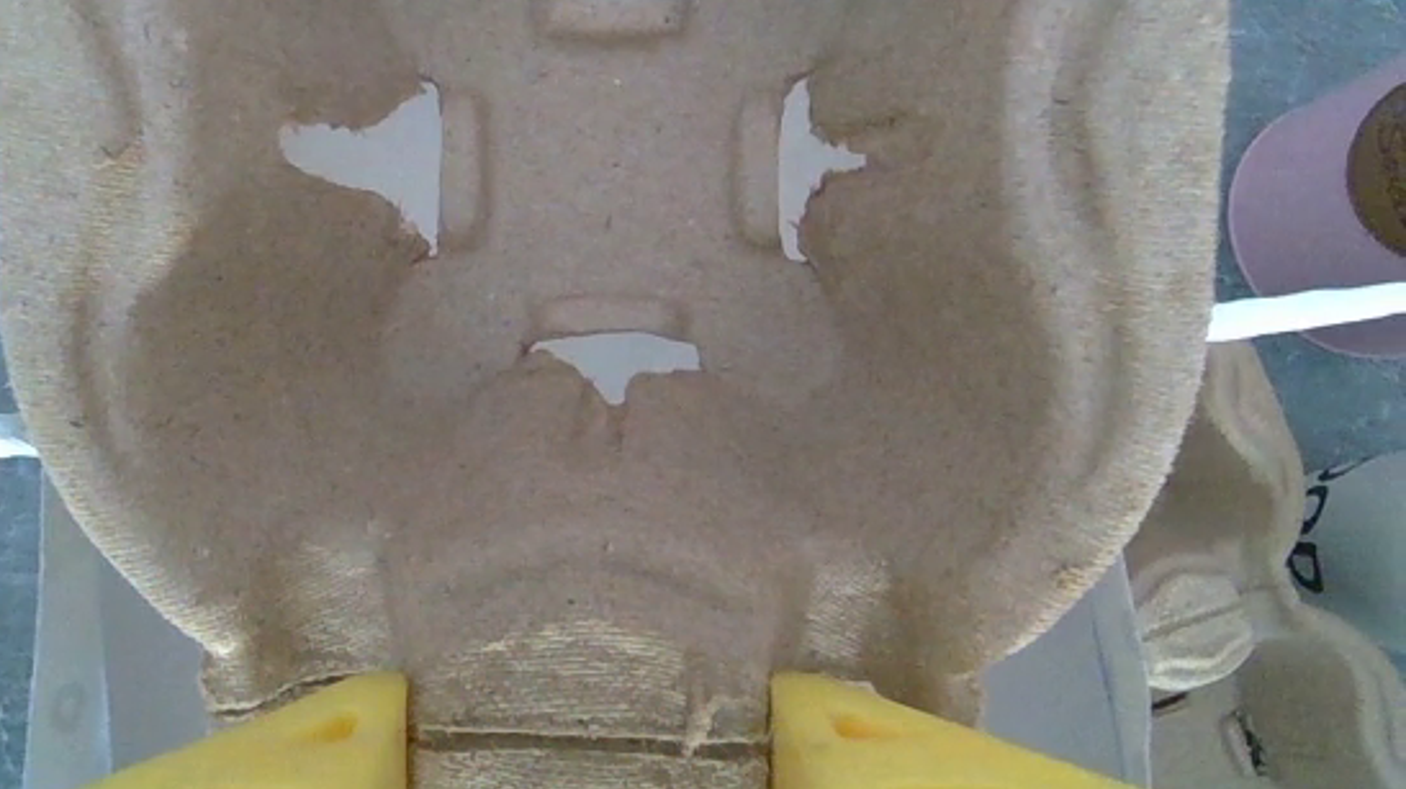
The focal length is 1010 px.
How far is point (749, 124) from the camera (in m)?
0.109
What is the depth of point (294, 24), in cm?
9.8
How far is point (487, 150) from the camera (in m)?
0.111
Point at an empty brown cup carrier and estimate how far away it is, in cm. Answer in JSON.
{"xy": [610, 199], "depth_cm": 11.1}
